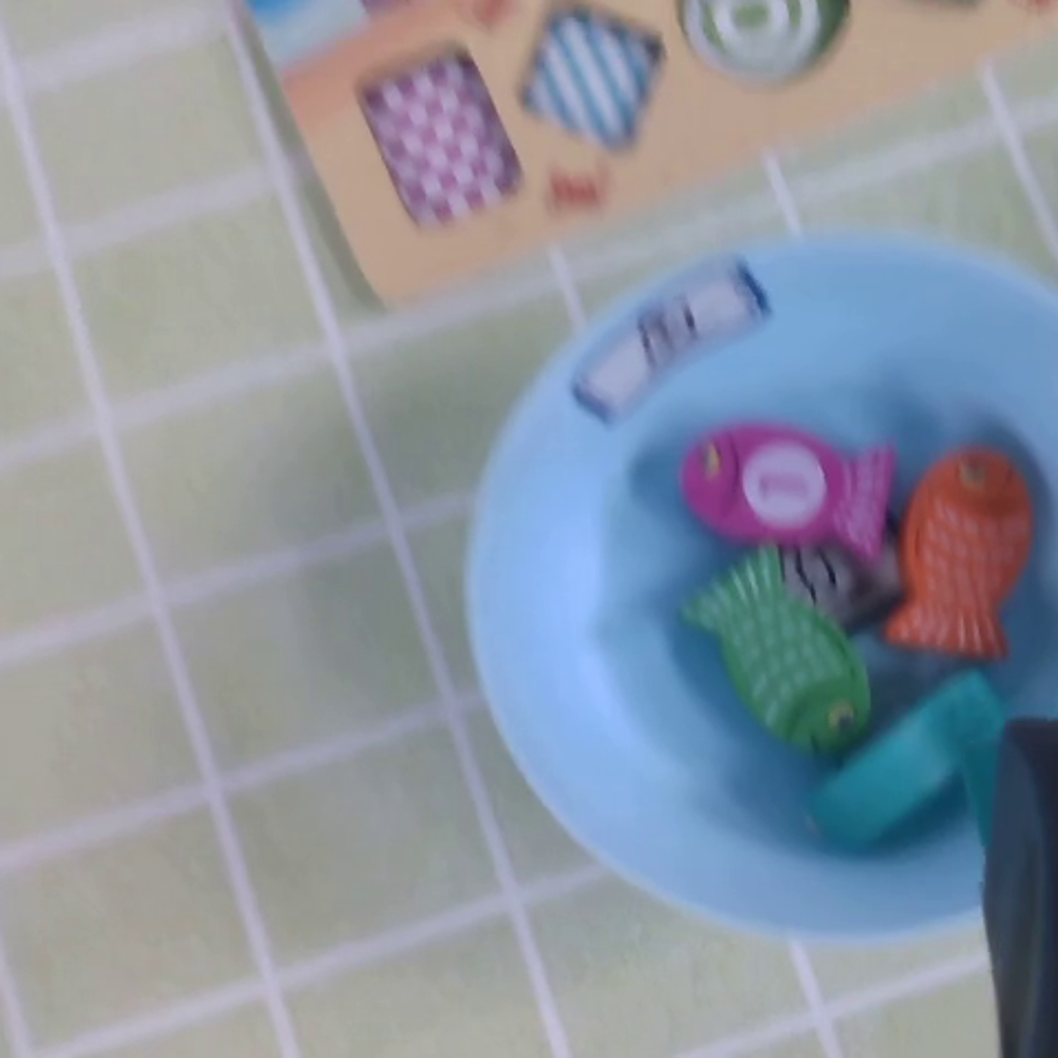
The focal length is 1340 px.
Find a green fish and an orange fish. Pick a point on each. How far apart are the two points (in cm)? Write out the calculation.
Green fish: at (785, 655), depth: about 24.1 cm
Orange fish: at (962, 552), depth: about 24.4 cm
Gap in the image plane: about 3.7 cm
Depth gap = 24.4 - 24.1 = 0.3 cm
Total distance = sqrt(gap in the image plane^2 + depth gap^2) = sqrt(3.7^2 + 0.3^2) = 3.7 cm
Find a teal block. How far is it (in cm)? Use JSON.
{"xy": [907, 761], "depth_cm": 23.1}
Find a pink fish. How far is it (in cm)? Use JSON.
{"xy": [785, 486], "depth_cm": 24.7}
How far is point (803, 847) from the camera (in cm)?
23.5
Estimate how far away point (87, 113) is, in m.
0.278
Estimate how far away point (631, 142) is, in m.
0.272
